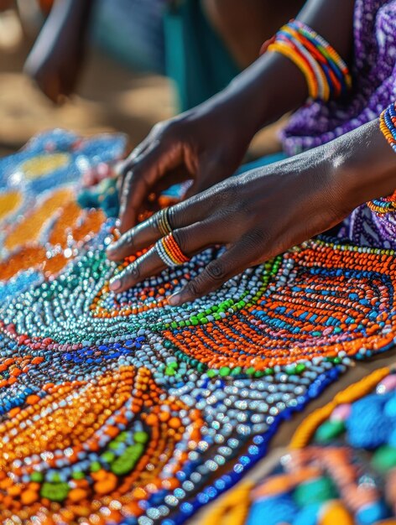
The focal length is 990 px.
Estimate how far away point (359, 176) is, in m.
0.541
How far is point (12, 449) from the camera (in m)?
0.514
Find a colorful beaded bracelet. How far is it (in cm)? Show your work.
Position in the image: (312, 59)
Endpoints: (280, 28), (346, 92)
Span in the image = √((346 − 280)² + (92 − 28)²) = 92 px
Physical span ≈ 6.5 cm
Depth = focal length × physical span ÷ span in the image = 990 × 6.5 ÷ 92 = 69.9 cm
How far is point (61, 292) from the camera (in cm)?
67.0
